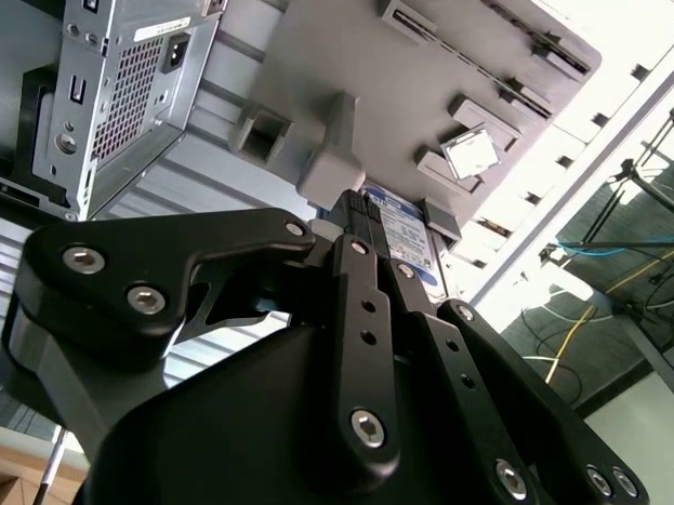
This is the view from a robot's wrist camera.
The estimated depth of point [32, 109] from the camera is 181 millimetres.
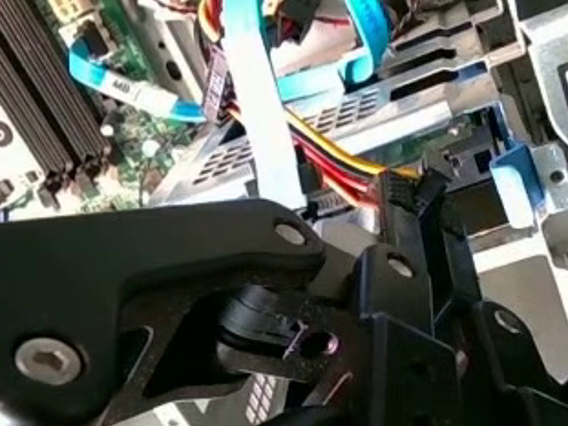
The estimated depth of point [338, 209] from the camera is 177 millimetres.
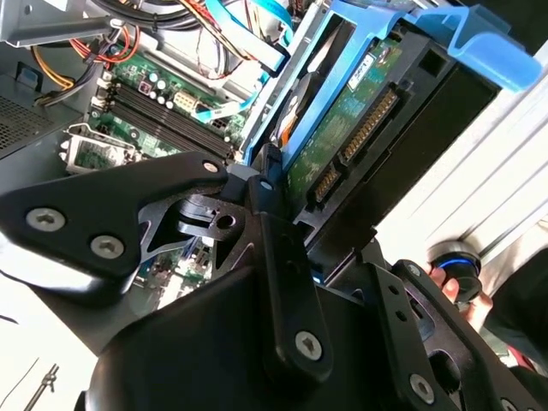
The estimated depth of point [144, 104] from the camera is 343 millimetres.
